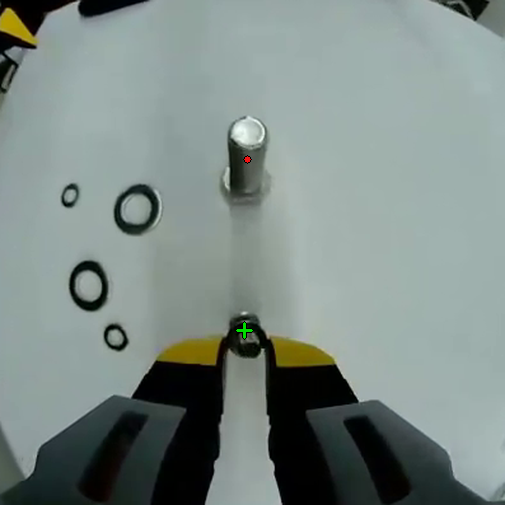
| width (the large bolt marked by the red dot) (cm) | 1.8 |
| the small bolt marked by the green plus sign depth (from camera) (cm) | 12.9 |
